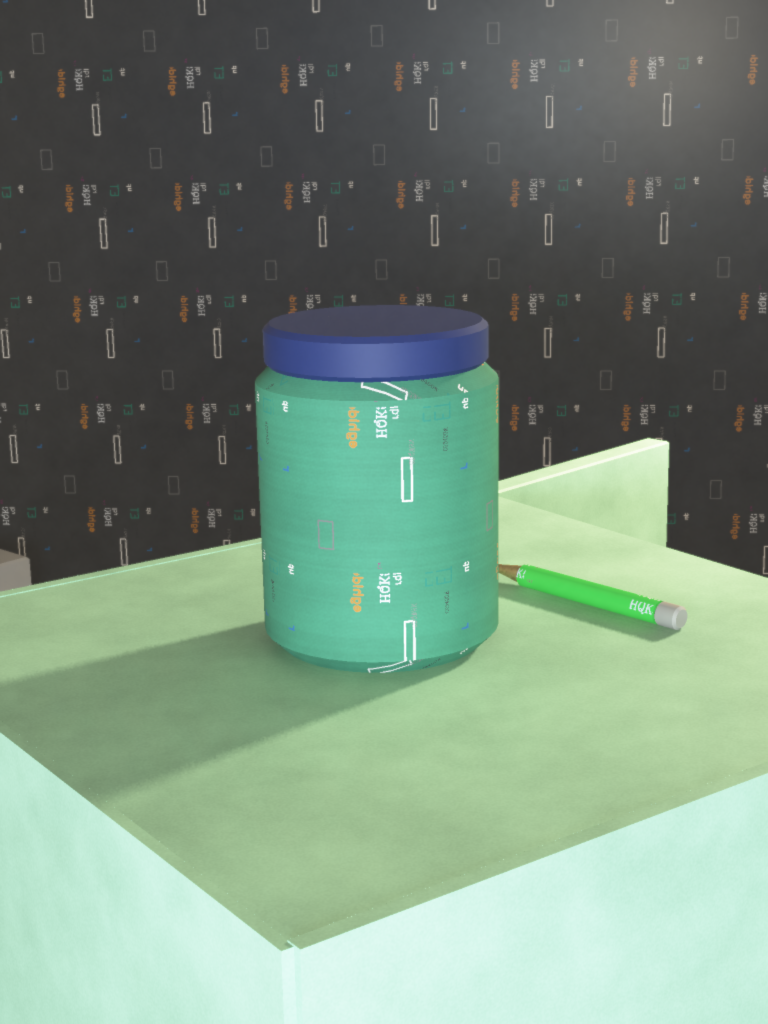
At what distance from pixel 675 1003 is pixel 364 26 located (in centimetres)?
257.7

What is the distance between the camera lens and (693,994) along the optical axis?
46.7 cm

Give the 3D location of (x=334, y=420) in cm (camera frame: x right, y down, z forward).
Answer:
(-1.6, -3.0, 52.6)

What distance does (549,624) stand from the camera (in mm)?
597

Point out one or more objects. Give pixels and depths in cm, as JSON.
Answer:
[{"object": "pen", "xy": [597, 595], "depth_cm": 60.9}]

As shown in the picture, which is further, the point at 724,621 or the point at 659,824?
the point at 724,621

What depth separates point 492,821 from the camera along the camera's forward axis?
44.1 cm

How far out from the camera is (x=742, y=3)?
2.762 meters

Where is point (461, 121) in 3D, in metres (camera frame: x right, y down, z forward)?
(0.137, -0.689, 2.864)

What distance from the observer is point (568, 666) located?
55.5 cm

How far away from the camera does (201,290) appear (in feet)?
9.823

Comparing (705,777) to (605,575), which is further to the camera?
(605,575)

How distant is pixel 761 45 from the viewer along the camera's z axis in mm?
2777

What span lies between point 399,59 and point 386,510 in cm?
244.9

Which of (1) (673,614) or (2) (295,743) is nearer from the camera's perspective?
(2) (295,743)

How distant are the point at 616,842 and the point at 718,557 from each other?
8.680 feet

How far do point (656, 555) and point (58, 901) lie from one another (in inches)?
11.83

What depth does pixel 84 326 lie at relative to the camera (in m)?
3.036
